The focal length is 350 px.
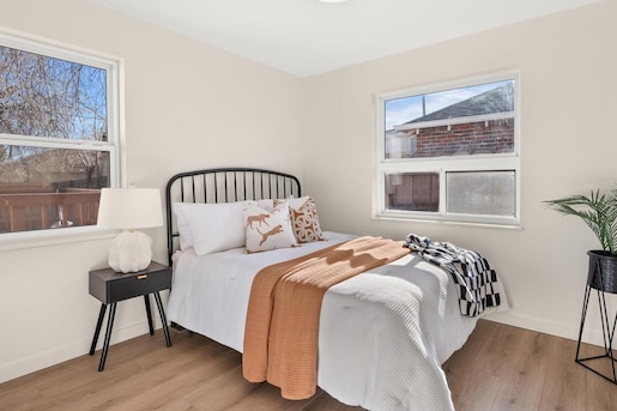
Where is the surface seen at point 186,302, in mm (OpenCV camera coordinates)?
(-872, 693, 2660)

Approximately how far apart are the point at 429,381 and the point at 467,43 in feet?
8.85

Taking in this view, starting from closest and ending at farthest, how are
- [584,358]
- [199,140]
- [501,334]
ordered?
[584,358]
[501,334]
[199,140]

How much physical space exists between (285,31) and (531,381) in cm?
305

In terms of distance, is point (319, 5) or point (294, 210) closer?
point (319, 5)

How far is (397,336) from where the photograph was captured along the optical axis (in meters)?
1.56

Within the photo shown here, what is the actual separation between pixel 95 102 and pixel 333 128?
223 centimetres

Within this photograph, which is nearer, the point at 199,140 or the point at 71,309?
the point at 71,309

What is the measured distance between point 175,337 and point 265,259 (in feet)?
3.51

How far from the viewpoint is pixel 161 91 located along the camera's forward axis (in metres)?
2.94

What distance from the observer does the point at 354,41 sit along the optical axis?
310 centimetres

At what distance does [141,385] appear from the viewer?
222cm

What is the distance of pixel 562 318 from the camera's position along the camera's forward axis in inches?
102

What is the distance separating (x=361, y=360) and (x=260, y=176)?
8.15ft

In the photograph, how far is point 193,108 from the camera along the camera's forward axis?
3163 millimetres

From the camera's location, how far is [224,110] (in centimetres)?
341

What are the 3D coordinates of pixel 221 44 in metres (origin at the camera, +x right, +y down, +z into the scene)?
(-0.80, -1.48, 3.26)

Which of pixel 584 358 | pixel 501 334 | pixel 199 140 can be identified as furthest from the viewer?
pixel 199 140

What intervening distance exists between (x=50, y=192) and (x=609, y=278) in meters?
3.58

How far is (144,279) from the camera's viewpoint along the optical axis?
2483 mm

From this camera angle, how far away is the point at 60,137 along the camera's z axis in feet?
8.31

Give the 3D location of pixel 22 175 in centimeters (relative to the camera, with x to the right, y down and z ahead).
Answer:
(-182, -20, 239)

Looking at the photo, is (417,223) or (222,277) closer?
(222,277)
